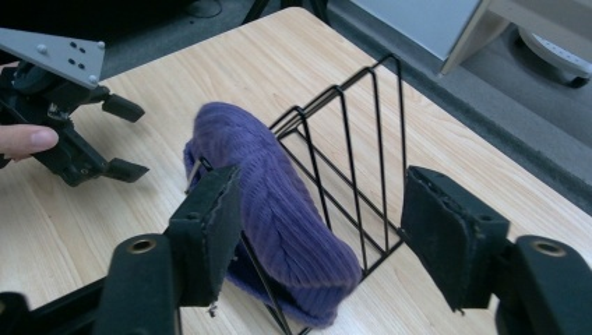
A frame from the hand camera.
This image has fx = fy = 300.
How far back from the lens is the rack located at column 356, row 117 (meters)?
0.419
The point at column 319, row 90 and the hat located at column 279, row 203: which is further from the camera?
point at column 319, row 90
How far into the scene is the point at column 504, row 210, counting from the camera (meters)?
0.358
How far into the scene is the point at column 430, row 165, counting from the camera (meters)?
0.385
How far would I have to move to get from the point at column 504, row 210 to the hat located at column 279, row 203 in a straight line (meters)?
0.329
